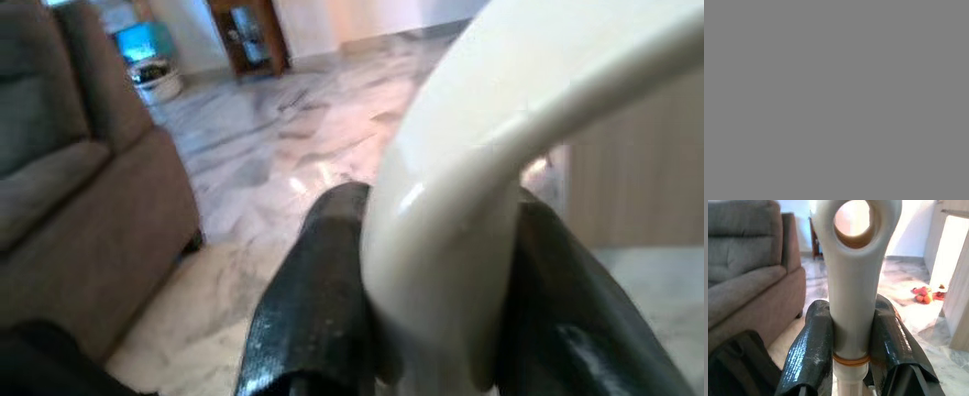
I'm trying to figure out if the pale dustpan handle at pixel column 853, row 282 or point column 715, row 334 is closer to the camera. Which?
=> The pale dustpan handle at pixel column 853, row 282.
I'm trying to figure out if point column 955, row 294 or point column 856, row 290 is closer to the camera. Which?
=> Point column 856, row 290.
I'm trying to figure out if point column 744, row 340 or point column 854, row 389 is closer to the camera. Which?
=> Point column 854, row 389.
